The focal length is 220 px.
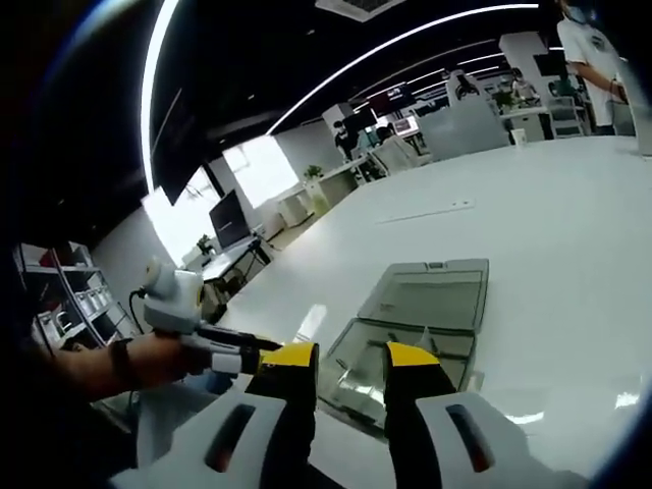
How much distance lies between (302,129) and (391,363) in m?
6.612

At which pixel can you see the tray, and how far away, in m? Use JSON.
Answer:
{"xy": [359, 373], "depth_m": 0.250}

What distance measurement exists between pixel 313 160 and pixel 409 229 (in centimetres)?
584.8

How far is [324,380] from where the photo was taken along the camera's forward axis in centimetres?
23.3

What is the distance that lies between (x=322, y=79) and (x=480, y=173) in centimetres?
456.6

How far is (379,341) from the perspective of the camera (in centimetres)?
27.5

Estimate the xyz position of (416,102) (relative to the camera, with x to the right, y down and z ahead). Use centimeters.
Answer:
(103.0, -206.5, 238.6)

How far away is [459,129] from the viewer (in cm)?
91.9

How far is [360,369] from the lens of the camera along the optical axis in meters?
0.255

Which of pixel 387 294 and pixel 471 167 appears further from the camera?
pixel 471 167

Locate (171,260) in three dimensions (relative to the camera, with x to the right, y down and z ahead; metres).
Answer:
(-3.393, 0.211, 3.298)

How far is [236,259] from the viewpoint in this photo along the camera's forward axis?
792 millimetres

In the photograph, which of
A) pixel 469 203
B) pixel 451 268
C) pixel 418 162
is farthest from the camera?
pixel 418 162

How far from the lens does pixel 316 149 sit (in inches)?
228.98

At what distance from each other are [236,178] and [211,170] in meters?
4.382

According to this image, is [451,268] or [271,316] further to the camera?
[271,316]

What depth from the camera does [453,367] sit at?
19.1cm

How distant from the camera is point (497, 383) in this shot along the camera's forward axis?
0.470ft
